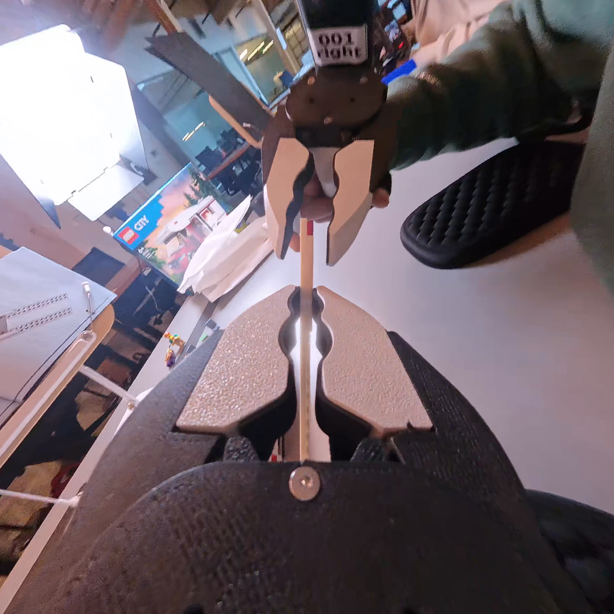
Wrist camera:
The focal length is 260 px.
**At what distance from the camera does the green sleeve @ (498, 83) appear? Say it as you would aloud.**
Twenty-six centimetres.

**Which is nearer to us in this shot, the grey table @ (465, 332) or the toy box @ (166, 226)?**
The grey table.

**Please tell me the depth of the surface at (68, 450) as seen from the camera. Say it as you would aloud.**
One hundred sixty-four centimetres.

